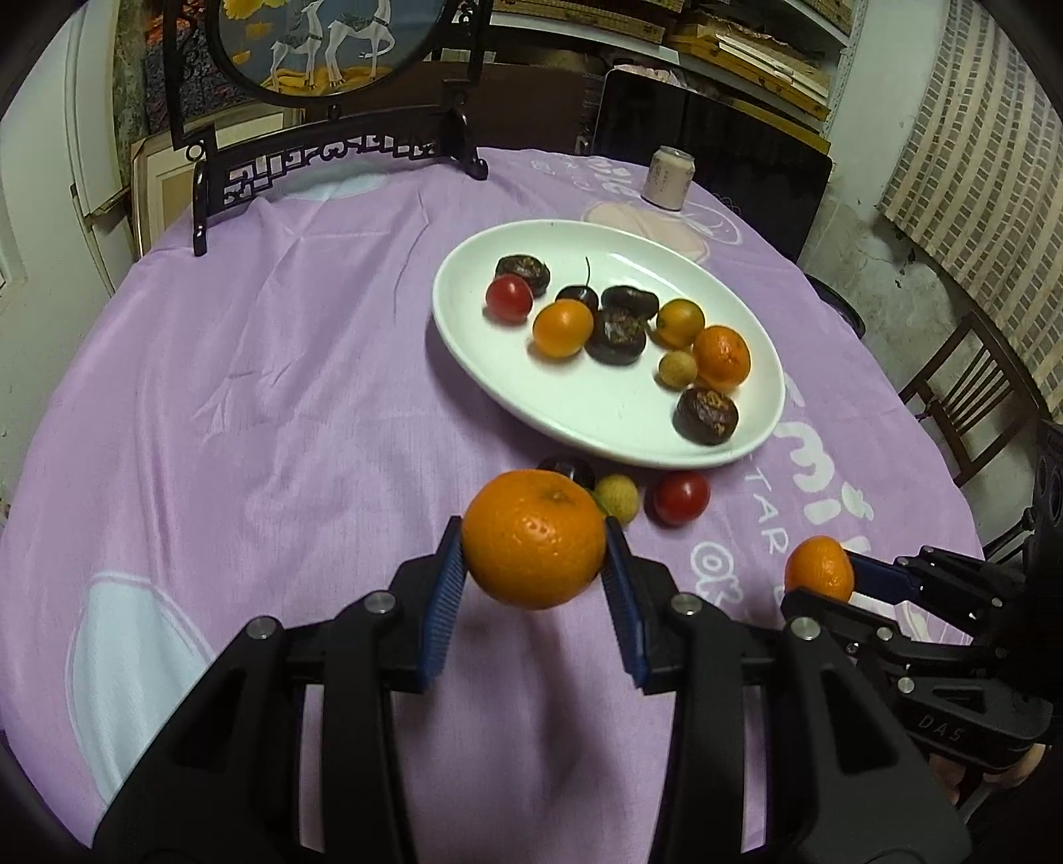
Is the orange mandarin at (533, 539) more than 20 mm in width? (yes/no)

Yes

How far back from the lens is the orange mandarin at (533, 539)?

9.5 cm

